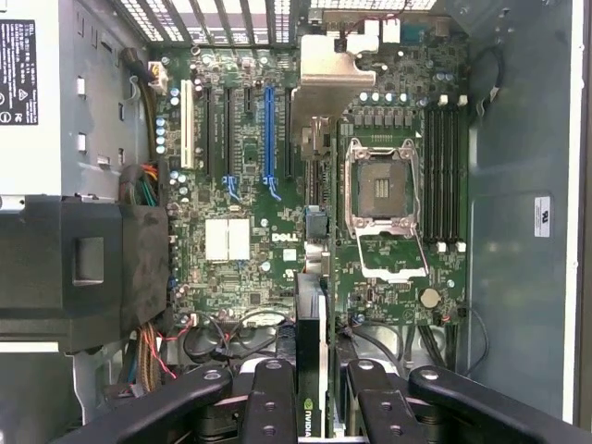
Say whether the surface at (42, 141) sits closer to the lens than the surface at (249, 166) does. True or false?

True

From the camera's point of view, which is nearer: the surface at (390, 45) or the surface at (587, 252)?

The surface at (587, 252)

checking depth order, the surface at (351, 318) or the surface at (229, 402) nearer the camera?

The surface at (229, 402)

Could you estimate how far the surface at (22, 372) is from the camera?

24.0 cm

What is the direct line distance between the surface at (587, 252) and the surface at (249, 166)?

28.4 cm

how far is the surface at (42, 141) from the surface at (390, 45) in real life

30.9 cm

